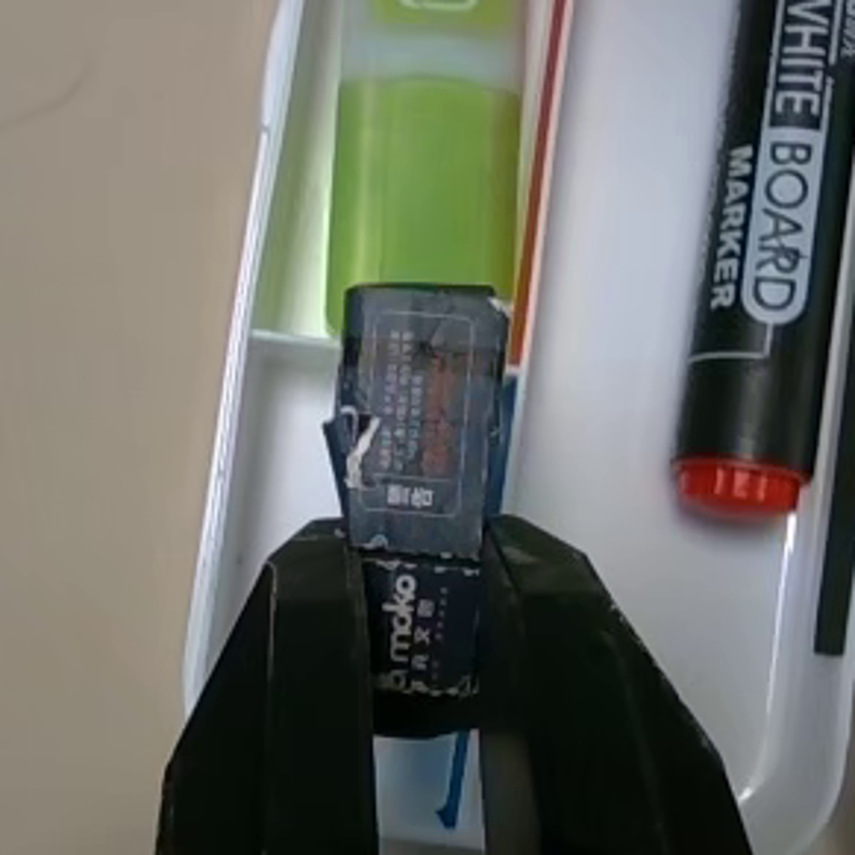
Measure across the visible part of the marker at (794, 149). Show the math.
Physical span ≈ 1.7 cm
Opposite edges: (721, 139), (852, 157)
Span in pixels = √((852 − 721)² + (157 − 139)²) = 132 px
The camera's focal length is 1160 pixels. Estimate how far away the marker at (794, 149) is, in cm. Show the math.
Distance from the camera = focal length × physical span / span in pixels = 1160 × 1.7 / 132 = 14.9 cm
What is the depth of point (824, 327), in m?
0.150
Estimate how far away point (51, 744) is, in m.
0.156
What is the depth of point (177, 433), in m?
0.160
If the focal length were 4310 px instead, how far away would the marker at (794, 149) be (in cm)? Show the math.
Distance from the camera = focal length × physical span / span in pixels = 4310 × 1.7 / 132 = 55.5 cm
